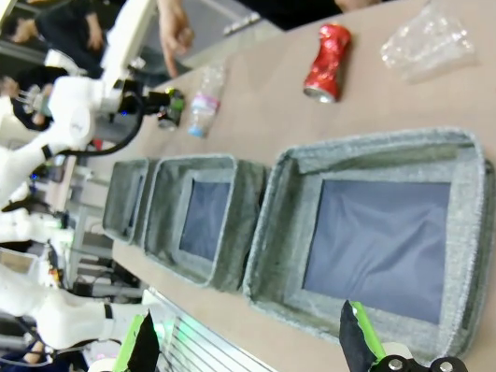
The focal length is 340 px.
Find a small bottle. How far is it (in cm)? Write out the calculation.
Pixel: (206, 101)
Opposite edges: (195, 95), (219, 103)
Size in pixels = sqrt((219 - 195)^2 + (103 - 95)^2) = 25 px
Actual size ≈ 5.7 cm
Distance from the camera = focal length * actual size / size in pixels = 340 * 5.7 / 25 = 77.5 cm
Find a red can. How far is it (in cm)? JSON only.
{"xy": [320, 85], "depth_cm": 46.0}
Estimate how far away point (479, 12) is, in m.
0.302
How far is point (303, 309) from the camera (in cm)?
45.0
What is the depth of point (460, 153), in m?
0.275
